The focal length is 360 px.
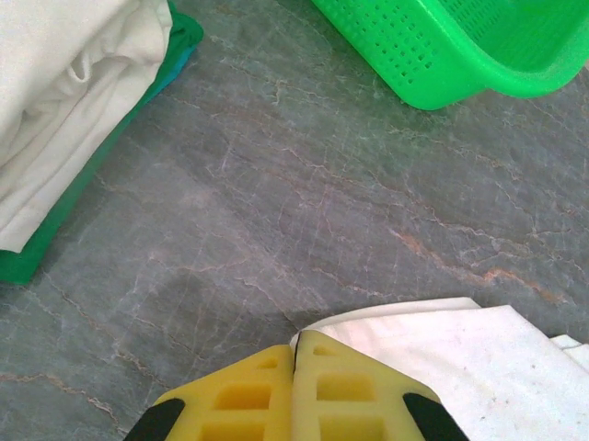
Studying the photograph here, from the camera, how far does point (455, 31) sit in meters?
0.20

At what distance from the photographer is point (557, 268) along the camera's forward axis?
0.32m

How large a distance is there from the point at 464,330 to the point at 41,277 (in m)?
0.29

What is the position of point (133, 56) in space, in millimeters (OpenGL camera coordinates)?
(-78, 83, -180)

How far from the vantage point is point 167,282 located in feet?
0.72

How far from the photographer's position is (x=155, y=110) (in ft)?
0.78

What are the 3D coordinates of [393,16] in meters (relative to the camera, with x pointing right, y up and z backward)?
(0.066, 0.131, -0.229)

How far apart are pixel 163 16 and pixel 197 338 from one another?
191 mm

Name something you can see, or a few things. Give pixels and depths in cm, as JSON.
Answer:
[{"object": "green board", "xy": [28, 262], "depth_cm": 18.7}]

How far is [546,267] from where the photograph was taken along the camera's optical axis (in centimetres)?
31.3

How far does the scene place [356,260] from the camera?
260 mm

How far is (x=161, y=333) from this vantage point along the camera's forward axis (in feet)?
0.70

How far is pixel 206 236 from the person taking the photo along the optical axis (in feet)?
0.76

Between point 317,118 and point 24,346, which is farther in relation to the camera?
point 317,118

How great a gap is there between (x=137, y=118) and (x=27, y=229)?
0.10 m

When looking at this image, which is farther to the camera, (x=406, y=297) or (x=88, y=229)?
(x=406, y=297)

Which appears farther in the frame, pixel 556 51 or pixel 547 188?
pixel 547 188

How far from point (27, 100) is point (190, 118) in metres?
0.11
